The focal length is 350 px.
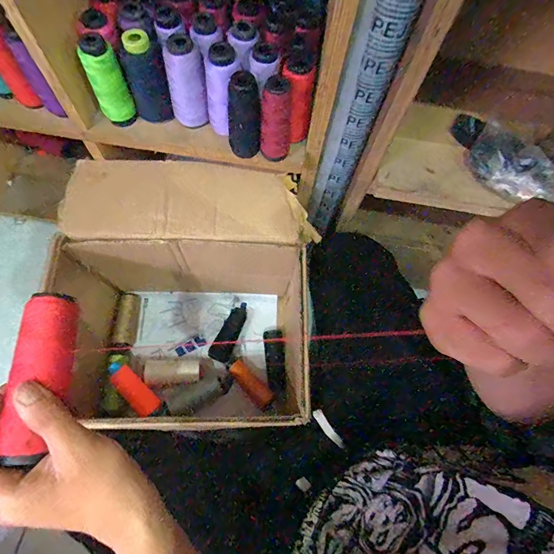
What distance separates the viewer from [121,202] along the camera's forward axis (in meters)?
0.549

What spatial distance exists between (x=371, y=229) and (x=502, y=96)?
0.253m

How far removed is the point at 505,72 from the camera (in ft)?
1.404

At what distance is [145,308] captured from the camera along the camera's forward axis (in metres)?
0.767

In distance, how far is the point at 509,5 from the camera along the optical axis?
0.324 meters

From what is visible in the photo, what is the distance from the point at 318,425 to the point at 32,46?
1.835 ft

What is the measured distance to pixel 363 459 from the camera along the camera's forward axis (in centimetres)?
39.5

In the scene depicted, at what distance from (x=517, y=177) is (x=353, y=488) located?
45.8cm

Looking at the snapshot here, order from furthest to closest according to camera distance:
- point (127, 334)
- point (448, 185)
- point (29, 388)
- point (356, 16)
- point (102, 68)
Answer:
point (127, 334) > point (448, 185) > point (102, 68) > point (356, 16) > point (29, 388)

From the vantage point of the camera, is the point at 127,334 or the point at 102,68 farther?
the point at 127,334

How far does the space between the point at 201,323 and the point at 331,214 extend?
0.363 metres

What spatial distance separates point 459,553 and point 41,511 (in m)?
0.264

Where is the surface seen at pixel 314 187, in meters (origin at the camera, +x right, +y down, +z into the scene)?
(0.063, -0.150, 0.594)

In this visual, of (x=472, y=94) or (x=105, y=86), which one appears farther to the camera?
(x=472, y=94)

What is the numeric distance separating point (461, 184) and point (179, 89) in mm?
419

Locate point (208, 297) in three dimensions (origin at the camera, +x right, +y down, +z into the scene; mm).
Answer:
(-153, 45, 783)

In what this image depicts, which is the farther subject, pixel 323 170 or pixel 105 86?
pixel 323 170

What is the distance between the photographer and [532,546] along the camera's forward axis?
0.192 metres

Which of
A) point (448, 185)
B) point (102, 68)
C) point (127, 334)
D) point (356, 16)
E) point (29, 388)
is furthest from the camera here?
point (127, 334)

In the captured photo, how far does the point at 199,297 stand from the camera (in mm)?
782

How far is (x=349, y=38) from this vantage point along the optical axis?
1.237 ft

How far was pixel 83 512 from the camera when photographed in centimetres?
22.9

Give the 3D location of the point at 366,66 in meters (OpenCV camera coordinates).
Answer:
(0.101, -0.237, 0.399)
